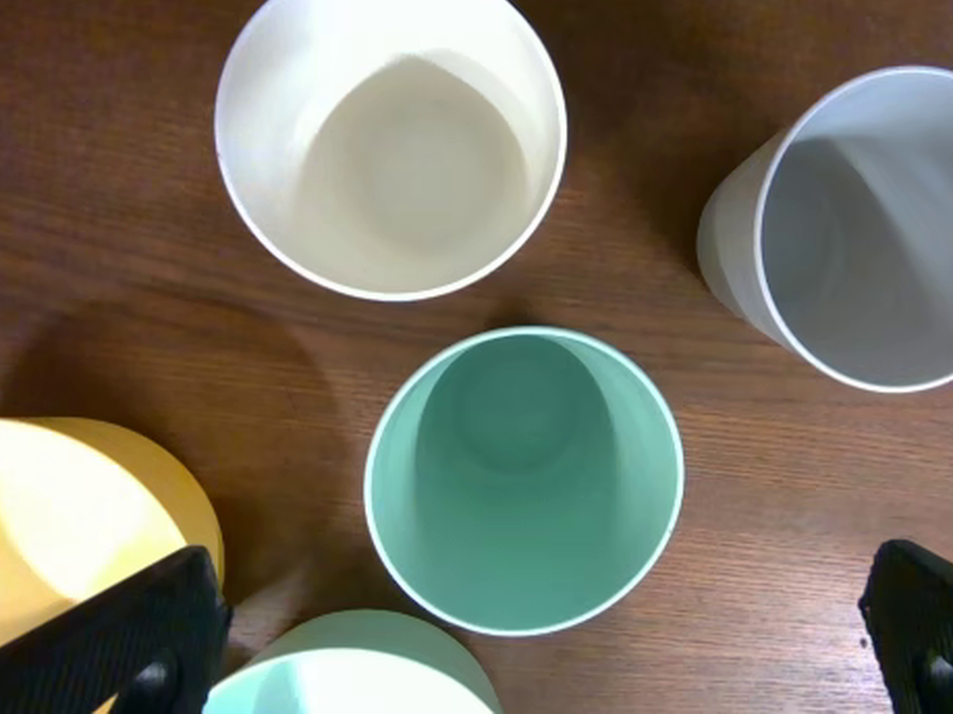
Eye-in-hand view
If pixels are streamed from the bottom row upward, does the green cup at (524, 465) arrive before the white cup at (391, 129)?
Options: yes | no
yes
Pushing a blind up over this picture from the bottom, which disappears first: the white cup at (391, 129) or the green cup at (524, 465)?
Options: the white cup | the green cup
the green cup
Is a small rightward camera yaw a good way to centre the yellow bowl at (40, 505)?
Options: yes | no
no
